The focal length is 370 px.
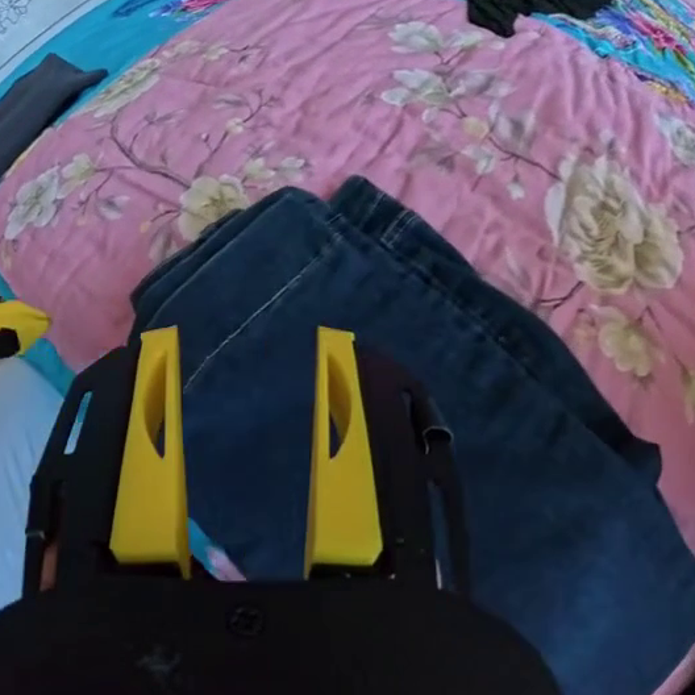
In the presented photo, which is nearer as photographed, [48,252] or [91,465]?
[91,465]

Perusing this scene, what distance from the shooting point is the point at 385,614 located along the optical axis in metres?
0.049

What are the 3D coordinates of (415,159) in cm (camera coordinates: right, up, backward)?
(8.4, 20.6, -38.6)

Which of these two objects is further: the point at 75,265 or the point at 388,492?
the point at 75,265

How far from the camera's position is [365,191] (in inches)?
12.67

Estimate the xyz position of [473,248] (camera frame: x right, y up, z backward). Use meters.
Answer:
(0.124, 0.093, -0.346)

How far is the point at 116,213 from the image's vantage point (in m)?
0.367

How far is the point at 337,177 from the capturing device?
14.73 inches

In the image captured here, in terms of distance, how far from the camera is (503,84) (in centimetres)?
42.1

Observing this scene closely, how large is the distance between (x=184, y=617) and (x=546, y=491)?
0.297 meters

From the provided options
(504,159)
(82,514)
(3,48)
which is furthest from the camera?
(3,48)

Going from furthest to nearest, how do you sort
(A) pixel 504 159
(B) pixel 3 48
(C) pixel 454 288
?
(B) pixel 3 48 > (A) pixel 504 159 > (C) pixel 454 288

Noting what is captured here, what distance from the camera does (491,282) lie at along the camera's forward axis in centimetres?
33.3

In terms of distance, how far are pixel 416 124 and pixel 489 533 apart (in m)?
0.427

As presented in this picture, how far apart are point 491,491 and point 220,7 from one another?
981 mm

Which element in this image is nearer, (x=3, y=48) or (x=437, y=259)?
(x=437, y=259)

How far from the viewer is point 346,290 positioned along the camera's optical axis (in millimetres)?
307

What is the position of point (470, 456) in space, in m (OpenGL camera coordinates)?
(0.097, -0.082, -0.275)

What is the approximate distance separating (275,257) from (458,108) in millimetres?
325

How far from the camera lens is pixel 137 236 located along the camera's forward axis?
356mm

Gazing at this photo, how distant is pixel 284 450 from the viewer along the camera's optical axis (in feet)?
0.884

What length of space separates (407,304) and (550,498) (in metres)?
0.195

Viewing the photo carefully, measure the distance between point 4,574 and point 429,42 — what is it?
892 millimetres
